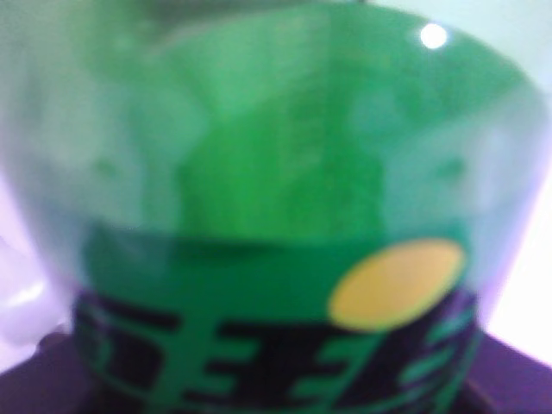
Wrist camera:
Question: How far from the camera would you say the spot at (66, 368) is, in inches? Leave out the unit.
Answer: 2.6

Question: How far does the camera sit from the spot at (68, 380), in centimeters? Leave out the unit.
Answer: 6.3

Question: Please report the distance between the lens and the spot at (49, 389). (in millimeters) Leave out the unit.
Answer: 61

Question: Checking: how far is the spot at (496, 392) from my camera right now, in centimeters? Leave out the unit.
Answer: 5.7

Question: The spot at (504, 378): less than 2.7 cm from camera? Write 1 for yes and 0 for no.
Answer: 0

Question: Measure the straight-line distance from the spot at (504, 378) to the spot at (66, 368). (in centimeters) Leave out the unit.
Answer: 6.6

